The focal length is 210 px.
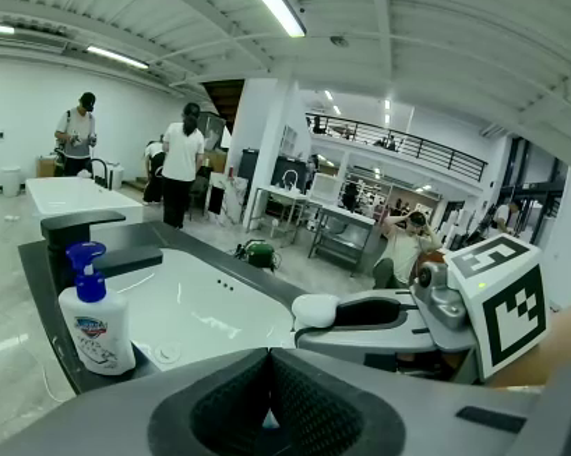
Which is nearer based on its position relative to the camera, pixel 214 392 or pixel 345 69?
pixel 214 392

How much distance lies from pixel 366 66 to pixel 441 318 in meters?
3.754

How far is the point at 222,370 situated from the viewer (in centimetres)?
7.4

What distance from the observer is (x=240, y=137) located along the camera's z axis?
380.2 cm

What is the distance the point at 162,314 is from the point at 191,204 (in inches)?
138.93

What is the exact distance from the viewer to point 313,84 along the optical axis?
3436 mm

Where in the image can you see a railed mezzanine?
[406, 145]

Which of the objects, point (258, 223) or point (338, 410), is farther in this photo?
point (258, 223)

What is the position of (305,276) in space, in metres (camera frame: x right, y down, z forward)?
(0.241, 0.590, 2.505)

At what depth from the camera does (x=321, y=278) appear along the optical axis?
8.463 ft

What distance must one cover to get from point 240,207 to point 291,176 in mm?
991

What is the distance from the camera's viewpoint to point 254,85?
3681mm

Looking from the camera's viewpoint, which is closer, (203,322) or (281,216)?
(203,322)

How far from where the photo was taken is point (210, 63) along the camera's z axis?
11.801 ft

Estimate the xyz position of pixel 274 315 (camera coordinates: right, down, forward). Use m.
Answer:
(-0.024, 0.205, 0.465)

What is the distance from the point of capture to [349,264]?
3.062 metres

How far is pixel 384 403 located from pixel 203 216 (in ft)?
12.603

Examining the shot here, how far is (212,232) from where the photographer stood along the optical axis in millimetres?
3045
